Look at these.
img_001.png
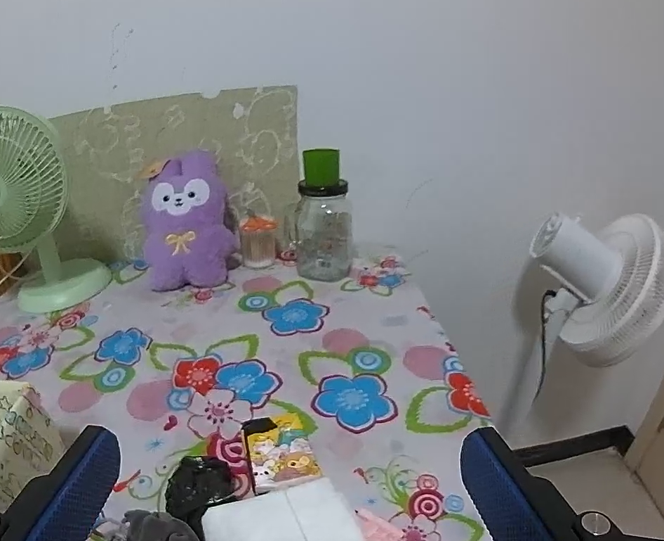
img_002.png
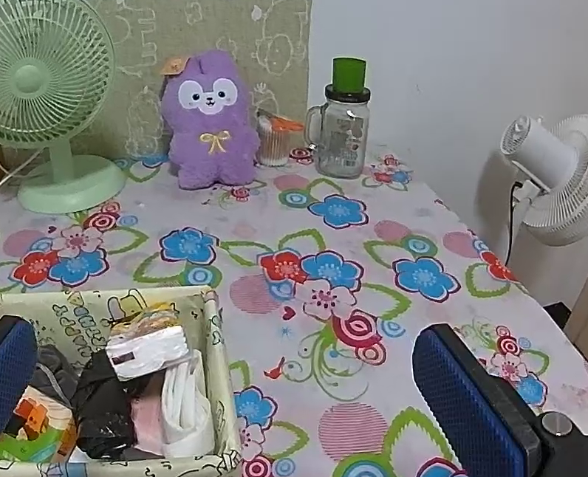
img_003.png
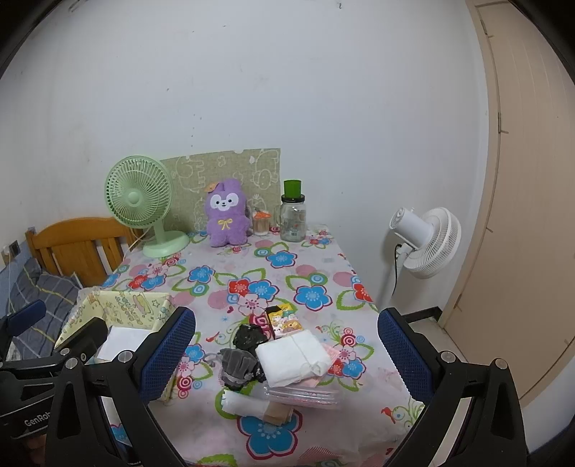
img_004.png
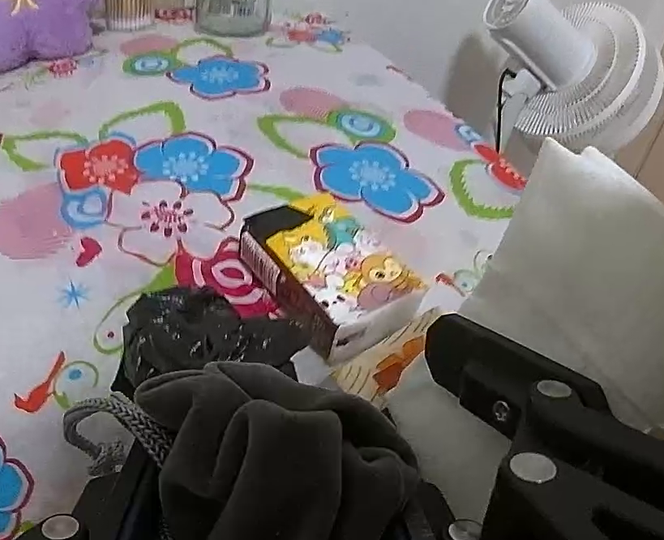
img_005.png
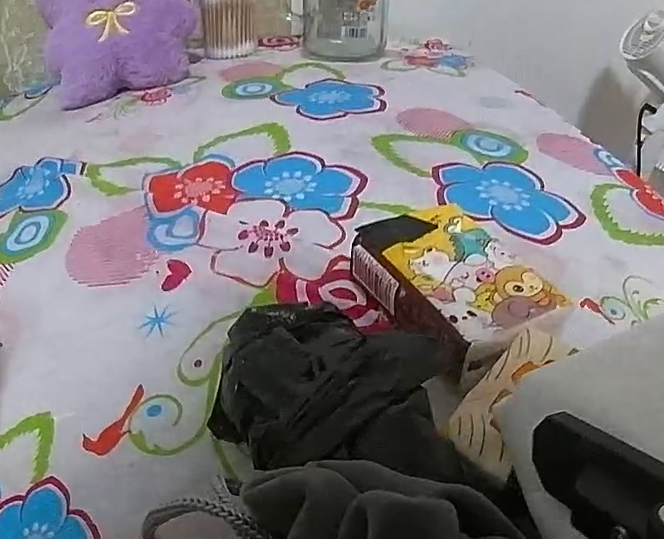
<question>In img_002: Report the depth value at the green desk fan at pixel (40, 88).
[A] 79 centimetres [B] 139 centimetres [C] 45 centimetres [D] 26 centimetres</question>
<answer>C</answer>
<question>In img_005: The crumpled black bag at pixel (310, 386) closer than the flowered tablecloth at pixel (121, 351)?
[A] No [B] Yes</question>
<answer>B</answer>
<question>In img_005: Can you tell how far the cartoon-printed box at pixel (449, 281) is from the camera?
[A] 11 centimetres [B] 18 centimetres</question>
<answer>B</answer>
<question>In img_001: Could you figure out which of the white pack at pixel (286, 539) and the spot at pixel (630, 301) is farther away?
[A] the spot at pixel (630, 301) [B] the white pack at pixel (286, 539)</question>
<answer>A</answer>
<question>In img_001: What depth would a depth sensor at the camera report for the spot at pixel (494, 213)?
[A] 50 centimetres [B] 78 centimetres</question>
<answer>B</answer>
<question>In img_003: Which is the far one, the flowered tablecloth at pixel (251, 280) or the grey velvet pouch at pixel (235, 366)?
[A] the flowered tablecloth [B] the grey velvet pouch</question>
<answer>A</answer>
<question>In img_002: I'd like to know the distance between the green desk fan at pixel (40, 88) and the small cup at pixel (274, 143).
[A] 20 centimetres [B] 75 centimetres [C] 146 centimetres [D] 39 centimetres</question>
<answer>D</answer>
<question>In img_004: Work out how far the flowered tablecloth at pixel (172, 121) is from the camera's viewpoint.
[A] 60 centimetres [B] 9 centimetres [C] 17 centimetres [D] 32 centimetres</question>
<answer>D</answer>
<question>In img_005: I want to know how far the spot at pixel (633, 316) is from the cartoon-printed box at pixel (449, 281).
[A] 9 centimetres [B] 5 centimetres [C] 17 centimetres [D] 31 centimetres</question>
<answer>A</answer>
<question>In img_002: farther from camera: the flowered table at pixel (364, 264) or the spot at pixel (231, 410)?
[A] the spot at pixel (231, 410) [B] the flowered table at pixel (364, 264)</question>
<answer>B</answer>
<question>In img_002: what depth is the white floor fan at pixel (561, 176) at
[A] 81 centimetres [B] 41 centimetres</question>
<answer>A</answer>
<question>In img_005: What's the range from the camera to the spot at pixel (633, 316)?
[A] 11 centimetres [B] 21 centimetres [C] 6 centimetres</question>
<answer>B</answer>
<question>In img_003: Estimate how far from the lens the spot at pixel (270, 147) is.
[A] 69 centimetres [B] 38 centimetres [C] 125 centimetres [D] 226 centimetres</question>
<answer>A</answer>
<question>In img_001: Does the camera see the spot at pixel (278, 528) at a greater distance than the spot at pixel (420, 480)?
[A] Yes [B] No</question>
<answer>B</answer>
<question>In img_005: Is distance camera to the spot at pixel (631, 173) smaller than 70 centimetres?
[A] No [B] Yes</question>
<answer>B</answer>
